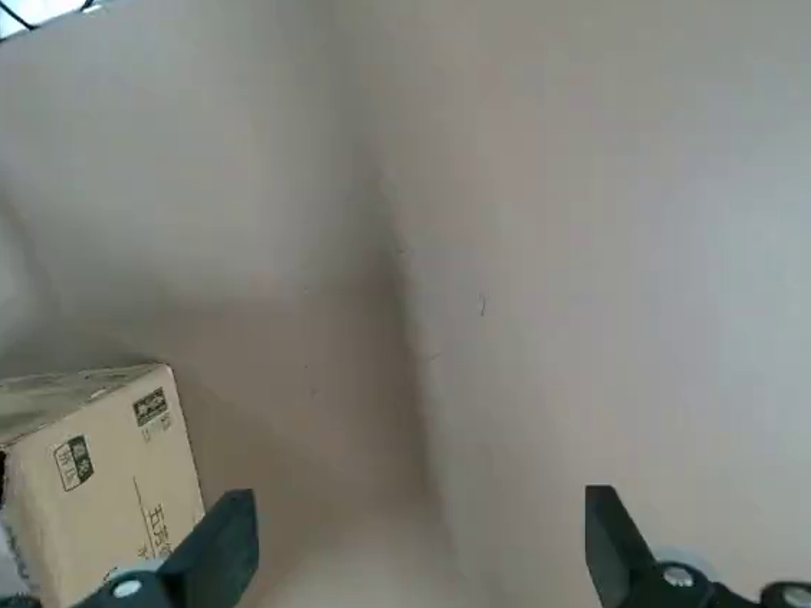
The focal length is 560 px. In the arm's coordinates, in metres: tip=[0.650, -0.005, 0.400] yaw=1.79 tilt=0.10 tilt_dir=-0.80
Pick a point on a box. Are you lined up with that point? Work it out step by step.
Box: at (98, 498)
Going straight down, the gripper lands at: (481, 285)
Gap right in the image ≈ -0.315 m
Gap up in the image ≈ -0.159 m
Image right, in the arm's axes = (cos(yaw), sin(yaw)) = (cos(1.79), sin(1.79)) = (-0.217, 0.976)
Image up, in the arm's axes = (-sin(yaw), cos(yaw)) = (-0.976, -0.217)
Move = gap right * image right + gap up * image up = -0.315 * (-0.217, 0.976) + (-0.159) * (-0.976, -0.217) = (0.224, -0.273) m
New position = tip + move = (0.650, -0.005) + (0.224, -0.273) = (0.874, -0.278) m
Distance to move = sqrt(0.224^2 + (-0.273)^2) = 0.353 m
Lined up (within 0.02 m)? 0.353 >= 0.02, so no
